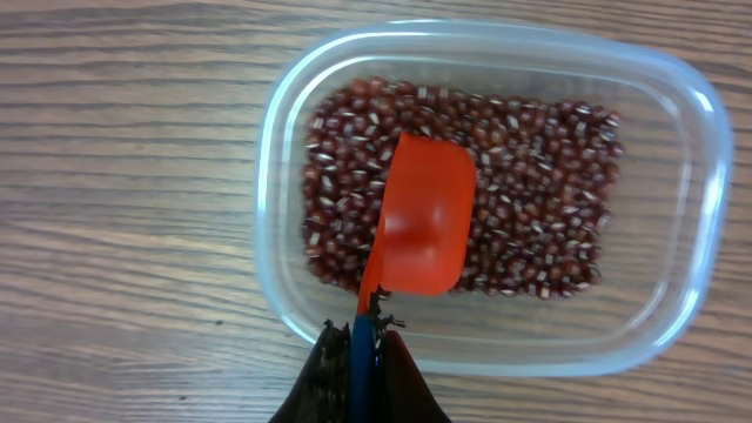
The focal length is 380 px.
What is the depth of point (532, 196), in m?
0.17
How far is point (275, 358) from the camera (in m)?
0.21
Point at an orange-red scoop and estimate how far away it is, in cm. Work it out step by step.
Location: (416, 259)
Endpoints: (408, 291), (445, 142)
Size in pixels = √((445 − 408)² + (291 − 142)²) = 154 px
Real size ≈ 5.4 cm
Distance from the camera = focal length × real size / size in pixels = 380 × 5.4 / 154 = 13.3 cm
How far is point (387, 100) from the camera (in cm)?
15.3
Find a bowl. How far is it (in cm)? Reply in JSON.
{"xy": [593, 334], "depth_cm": 21.2}
